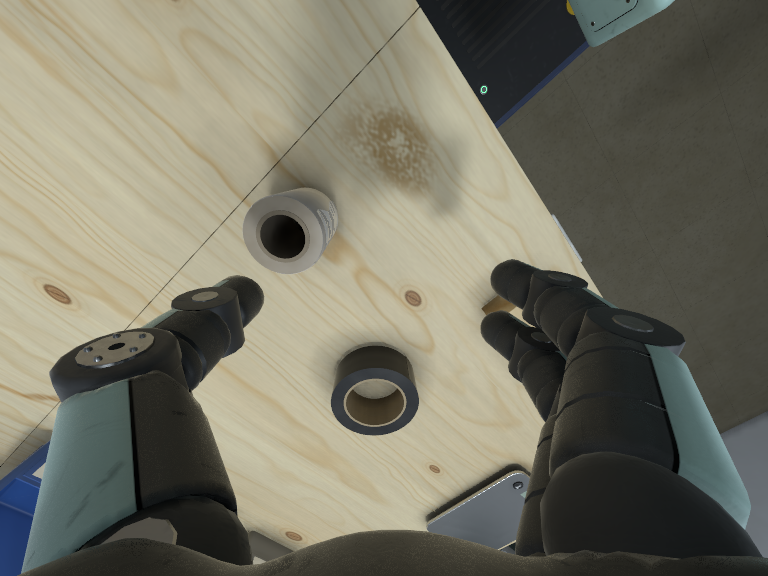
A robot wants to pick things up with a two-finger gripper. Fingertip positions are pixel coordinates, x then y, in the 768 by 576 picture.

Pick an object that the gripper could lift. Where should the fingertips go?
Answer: [[391, 391], [420, 393]]

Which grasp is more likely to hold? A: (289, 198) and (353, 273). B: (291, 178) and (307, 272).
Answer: B

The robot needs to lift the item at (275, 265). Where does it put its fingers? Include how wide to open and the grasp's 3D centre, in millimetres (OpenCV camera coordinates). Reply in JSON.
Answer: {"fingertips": [[259, 187], [323, 266]], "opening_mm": 87, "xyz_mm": [-82, -53, 257]}

